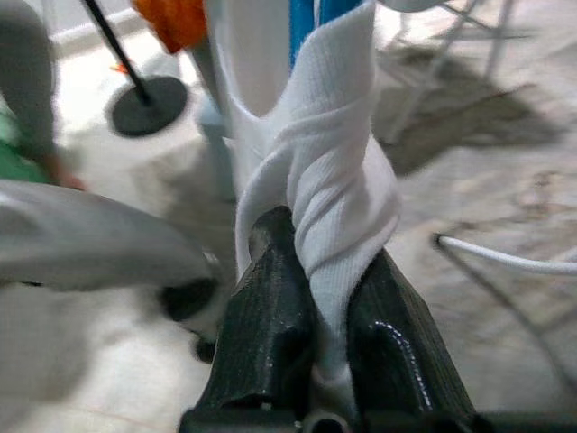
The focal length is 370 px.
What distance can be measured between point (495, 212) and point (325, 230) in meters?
1.023

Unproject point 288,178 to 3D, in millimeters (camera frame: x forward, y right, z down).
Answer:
(69, 0, -7)

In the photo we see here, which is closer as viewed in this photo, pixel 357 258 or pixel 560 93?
pixel 357 258

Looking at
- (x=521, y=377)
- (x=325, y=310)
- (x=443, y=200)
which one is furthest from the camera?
(x=443, y=200)

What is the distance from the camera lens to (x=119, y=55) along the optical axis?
1.095 meters

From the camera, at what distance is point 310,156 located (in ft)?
0.209

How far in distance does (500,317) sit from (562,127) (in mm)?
610

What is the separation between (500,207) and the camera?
0.944m

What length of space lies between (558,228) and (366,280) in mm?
1061

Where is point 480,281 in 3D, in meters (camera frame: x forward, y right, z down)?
(0.862, 0.453, 0.161)

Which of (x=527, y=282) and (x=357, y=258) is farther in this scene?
(x=527, y=282)

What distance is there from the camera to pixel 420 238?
92.8 cm

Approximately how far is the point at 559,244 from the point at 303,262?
3.433 feet

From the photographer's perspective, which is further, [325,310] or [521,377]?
[521,377]

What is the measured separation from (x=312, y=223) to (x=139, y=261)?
0.389 metres

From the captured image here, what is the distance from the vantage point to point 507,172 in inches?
39.16

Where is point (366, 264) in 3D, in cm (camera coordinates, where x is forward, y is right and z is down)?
(6.3, 1.3, 0.9)

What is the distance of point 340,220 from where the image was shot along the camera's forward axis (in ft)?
0.202

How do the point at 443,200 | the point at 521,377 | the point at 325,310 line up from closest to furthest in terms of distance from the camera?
the point at 325,310
the point at 521,377
the point at 443,200

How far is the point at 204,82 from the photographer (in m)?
0.745

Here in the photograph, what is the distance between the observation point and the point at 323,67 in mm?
59

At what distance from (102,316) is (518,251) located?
1.043 meters

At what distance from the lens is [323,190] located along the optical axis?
0.063 metres
